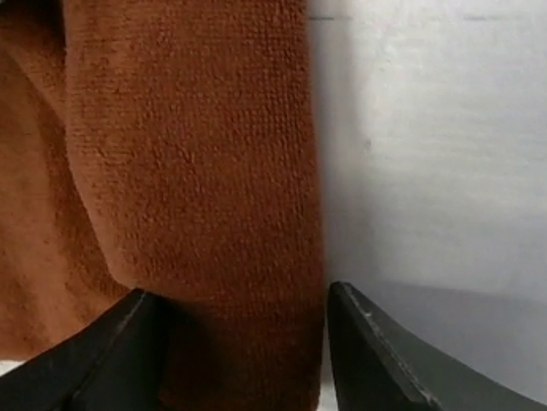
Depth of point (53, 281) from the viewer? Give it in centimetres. 17.8
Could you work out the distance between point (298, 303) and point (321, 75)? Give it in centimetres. 5.1
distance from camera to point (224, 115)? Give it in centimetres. 13.0
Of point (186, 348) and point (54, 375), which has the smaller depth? point (54, 375)
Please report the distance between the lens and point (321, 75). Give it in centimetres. 13.9
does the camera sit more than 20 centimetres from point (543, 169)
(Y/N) N
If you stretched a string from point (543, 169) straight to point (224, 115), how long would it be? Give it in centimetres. 6.4
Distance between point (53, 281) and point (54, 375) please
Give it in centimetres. 9.7
